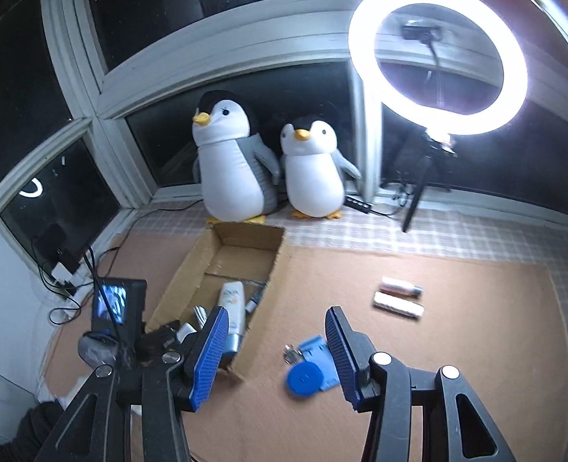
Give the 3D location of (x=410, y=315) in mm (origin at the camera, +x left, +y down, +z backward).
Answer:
(-196, 126, -316)

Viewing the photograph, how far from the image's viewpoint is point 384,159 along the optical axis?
1.605 feet

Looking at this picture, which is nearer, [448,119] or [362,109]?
[448,119]

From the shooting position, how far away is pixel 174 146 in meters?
0.62

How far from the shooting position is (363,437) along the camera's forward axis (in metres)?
0.21

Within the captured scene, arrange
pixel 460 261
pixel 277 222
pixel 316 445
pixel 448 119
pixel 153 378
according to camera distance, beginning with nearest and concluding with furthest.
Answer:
pixel 153 378 → pixel 316 445 → pixel 448 119 → pixel 460 261 → pixel 277 222

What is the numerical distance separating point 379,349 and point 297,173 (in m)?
0.34

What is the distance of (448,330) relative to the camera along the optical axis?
11.19 inches

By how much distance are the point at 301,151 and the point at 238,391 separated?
1.354 feet

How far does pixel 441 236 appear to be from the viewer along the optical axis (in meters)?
0.42

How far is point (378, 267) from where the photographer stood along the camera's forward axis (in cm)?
39.7

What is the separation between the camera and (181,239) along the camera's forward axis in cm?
55.4

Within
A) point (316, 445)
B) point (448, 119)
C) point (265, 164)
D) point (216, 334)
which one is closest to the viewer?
point (216, 334)

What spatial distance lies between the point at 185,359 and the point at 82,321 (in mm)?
594

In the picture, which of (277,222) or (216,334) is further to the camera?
(277,222)

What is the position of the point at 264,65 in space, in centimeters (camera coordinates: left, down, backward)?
(3.5, -32.1, -38.2)

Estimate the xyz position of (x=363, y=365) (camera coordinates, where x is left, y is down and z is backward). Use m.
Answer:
(-0.028, 0.045, -0.070)

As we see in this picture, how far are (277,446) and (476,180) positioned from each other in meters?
0.68

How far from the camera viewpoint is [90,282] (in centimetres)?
47.5

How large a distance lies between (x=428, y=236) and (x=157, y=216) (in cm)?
71.8

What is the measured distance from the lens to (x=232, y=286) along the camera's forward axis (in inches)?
15.59

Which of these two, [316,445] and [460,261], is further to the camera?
[460,261]

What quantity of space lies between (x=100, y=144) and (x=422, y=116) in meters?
0.82
